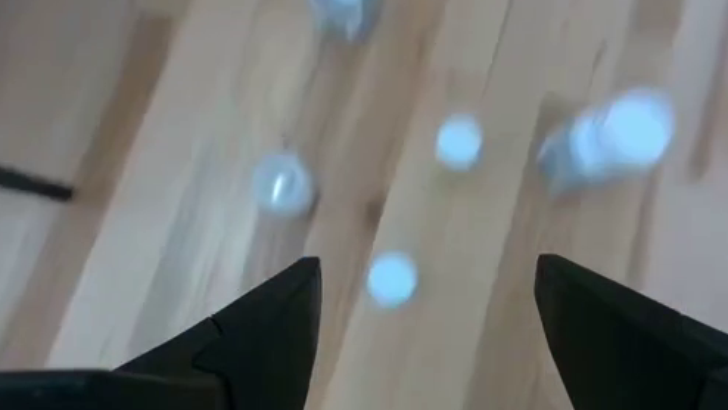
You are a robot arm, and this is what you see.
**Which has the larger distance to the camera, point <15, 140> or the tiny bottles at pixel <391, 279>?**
Point <15, 140>

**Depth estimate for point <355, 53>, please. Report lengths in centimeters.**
34.1 cm

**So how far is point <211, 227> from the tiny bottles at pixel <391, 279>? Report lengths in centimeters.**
13.4 cm

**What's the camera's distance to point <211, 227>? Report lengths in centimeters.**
32.4 cm

